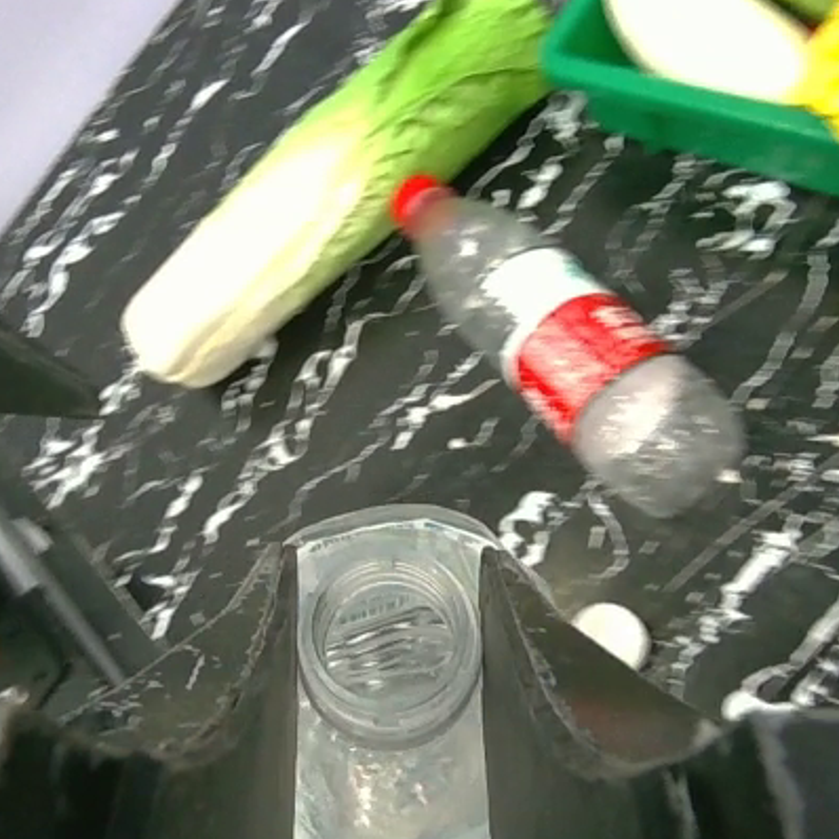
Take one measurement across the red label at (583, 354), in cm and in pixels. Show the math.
Real span ≈ 5.9 cm
Opposite edges: (530, 402), (632, 311)
Span in the image = √((632 − 530)² + (402 − 311)²) = 137 px
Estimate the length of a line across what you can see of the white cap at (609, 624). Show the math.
Real span ≈ 3.2 cm
Opposite edges: (586, 608), (648, 651)
Span in the image = √((648 − 586)² + (651 − 608)²) = 75 px
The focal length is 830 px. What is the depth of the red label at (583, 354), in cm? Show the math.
Depth = focal length × real span / span in the image = 830 × 5.9 / 137 = 35.7 cm
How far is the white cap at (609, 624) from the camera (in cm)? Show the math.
Depth = focal length × real span / span in the image = 830 × 3.2 / 75 = 35.4 cm
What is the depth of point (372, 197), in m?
0.446
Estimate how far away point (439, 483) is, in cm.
43.4
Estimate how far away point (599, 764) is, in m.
0.064
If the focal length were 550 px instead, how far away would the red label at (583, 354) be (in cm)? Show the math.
Depth = focal length × real span / span in the image = 550 × 5.9 / 137 = 23.7 cm
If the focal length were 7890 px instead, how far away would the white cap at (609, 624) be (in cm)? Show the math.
Depth = focal length × real span / span in the image = 7890 × 3.2 / 75 = 336.6 cm
